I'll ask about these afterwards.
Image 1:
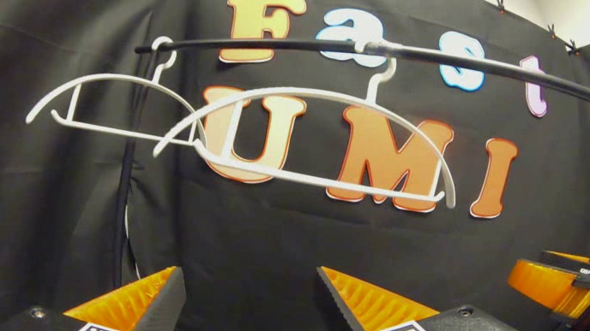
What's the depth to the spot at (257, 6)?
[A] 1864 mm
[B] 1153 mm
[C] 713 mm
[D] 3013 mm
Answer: C
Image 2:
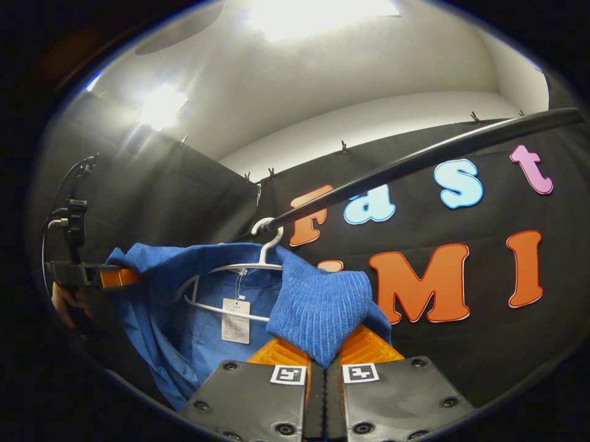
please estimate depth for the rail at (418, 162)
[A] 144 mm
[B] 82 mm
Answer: A
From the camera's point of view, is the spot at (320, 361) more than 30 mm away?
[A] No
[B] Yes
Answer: B
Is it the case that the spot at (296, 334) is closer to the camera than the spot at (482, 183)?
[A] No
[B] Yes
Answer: B
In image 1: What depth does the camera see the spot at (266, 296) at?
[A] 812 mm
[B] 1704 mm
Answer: A
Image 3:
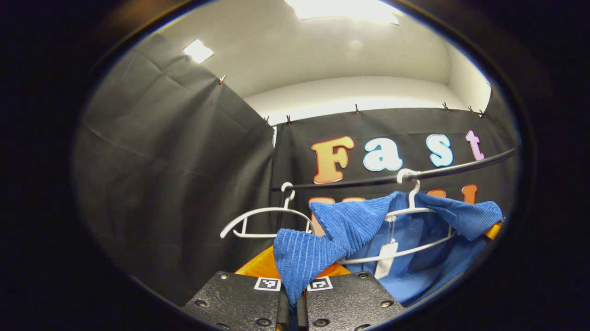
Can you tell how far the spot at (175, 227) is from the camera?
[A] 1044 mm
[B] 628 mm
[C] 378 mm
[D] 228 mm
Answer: C
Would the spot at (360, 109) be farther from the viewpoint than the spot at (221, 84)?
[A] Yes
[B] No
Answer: A
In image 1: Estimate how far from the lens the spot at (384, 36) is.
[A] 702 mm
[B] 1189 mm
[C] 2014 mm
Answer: A
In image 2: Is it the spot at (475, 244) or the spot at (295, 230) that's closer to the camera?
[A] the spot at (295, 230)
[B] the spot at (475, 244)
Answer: B
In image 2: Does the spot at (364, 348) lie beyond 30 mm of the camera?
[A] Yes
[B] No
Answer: A
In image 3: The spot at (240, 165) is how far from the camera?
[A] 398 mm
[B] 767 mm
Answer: B
